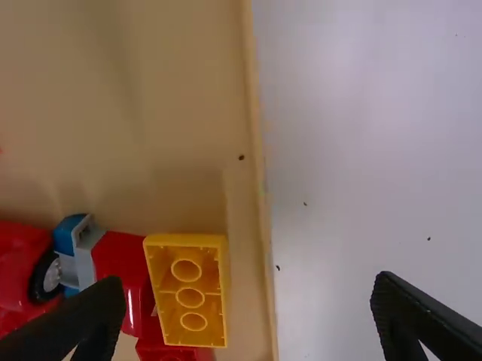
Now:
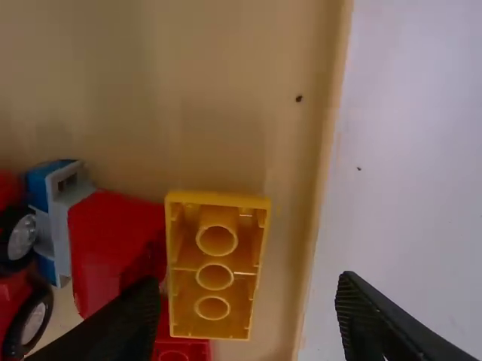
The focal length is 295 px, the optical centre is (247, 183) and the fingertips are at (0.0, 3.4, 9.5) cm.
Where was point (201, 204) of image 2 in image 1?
[169, 245]
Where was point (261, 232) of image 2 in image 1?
[217, 263]
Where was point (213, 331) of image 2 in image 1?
[197, 340]
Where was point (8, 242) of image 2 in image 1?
[44, 279]
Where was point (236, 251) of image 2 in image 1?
[202, 277]
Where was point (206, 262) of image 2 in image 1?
[182, 287]
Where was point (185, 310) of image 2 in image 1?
[173, 324]
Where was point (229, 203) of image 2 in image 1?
[190, 243]
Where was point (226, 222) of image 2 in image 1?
[190, 257]
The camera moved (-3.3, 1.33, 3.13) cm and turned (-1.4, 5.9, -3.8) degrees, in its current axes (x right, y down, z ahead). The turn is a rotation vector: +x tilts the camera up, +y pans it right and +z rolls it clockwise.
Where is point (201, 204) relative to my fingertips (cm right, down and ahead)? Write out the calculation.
In image 1: (169, 245)
Lens distortion: small
With the camera's turn undone = (169, 245) rotated by (1.4, -5.9, 3.8) degrees = (132, 233)
Shift in x = 132 − 201 = -69 px
Pixels from centre = 132 − 247 = -115 px
Depth = (focal length × move right − pixels from centre × move ahead) ÷ shift = (295 × (-3.3) − (-115) × 3.13) ÷ (-69) = (-973.5 − (-359.95)) ÷ (-69) = -613.55 ÷ (-69) = 8.9 cm
Right of the camera = (x − centre x) × depth ÷ focal length = (201 − 247) × 8.9 ÷ 295 = -1.4 cm
Down from the camera = (y − centre y) × depth ÷ focal length = (204 − 183) × 8.9 ÷ 295 = 0.6 cm
Offset = (right, down, depth) − fingertips = (-1.4, 0.6, 8.9) − (0.0, 3.4, 9.5) = (-1.4, -2.8, -0.6) cm
Between the fingers? no
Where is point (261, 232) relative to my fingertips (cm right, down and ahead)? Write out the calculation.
In image 1: (217, 263)
Lens distortion: small
With the camera's turn undone = (217, 263) rotated by (1.4, -5.9, 3.8) degrees = (181, 253)
Shift in x = 181 − 261 = -80 px
Pixels from centre = 181 − 247 = -66 px
Depth = (focal length × move right − pixels from centre × move ahead) ÷ shift = (295 × (-3.3) − (-66) × 3.13) ÷ (-80) = (-973.5 − (-206.58)) ÷ (-80) = -766.92 ÷ (-80) = 9.6 cm
Right of the camera = (x − centre x) × depth ÷ focal length = (261 − 247) × 9.6 ÷ 295 = 0.5 cm
Down from the camera = (y − centre y) × depth ÷ focal length = (232 − 183) × 9.6 ÷ 295 = 1.6 cm
Offset = (right, down, depth) − fingertips = (0.5, 1.6, 9.6) − (0.0, 3.4, 9.5) = (0.5, -1.8, 0.1) cm
Between the fingers? maybe
